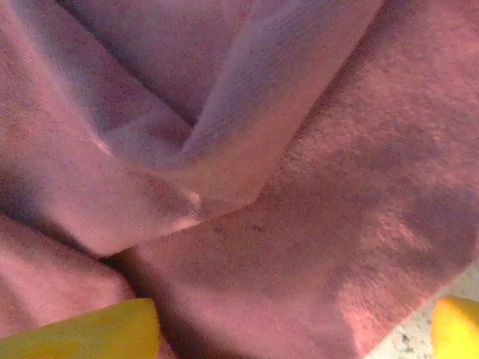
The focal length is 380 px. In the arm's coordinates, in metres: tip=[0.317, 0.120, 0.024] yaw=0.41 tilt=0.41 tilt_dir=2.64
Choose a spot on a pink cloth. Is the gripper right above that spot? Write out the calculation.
Pink cloth: pixel (317, 232)
Where the gripper would land: (305, 296)
Error right in the image ≈ 0.004 m
Error up in the image ≈ 0.019 m
Image right, in the arm's axes = (cos(yaw), sin(yaw)) = (cos(0.41), sin(0.41)) = (0.917, 0.399)
Image up, in the arm's axes = (-sin(yaw), cos(yaw)) = (-0.399, 0.917)
Move = error right × image right + error up × image up = 0.004 × (0.917, 0.399) + 0.019 × (-0.399, 0.917) = (-0.004, 0.019) m
New position = tip + move = (0.317, 0.120) + (-0.004, 0.019) = (0.313, 0.139) m
Distance to move = √((-0.004)² + 0.019²) = 0.019 m
Lined up (within 0.02 m)? 0.019 < 0.02, so yes
